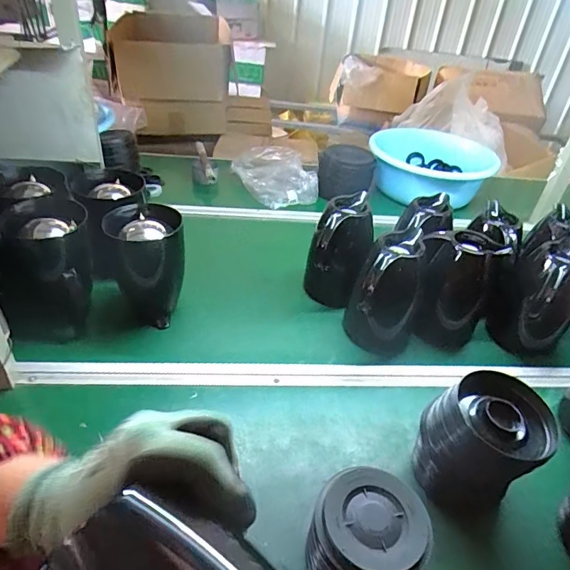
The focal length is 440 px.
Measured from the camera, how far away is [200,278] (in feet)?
2.943

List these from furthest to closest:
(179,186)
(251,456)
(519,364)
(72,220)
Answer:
(179,186), (519,364), (72,220), (251,456)

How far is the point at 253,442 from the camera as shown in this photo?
63.7cm

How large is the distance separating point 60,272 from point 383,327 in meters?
0.593

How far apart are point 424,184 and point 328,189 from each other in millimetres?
277

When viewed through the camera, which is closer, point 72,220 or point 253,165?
point 72,220

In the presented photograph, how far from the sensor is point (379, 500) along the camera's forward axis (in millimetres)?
487

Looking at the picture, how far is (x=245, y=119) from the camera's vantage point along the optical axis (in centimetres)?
194.3

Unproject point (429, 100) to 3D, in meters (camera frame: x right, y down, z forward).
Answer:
(0.686, -0.875, 2.086)

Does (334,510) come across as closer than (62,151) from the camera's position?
Yes

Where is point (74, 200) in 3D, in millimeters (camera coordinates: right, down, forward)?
(-379, -153, 794)

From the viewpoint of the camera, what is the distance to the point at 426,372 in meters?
0.770

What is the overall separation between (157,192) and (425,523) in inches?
40.89

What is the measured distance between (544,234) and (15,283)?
102.3 centimetres

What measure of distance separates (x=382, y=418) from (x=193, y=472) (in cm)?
51.0

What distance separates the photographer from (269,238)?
3.286 ft

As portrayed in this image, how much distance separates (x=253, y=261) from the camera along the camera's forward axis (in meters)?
0.961

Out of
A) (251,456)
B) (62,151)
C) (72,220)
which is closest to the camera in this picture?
(251,456)

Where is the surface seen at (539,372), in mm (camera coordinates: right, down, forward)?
(474, 162, 818)

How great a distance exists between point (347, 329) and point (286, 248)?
0.243 meters

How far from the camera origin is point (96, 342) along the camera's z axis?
75.4 centimetres

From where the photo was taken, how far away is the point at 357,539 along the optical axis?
453 mm
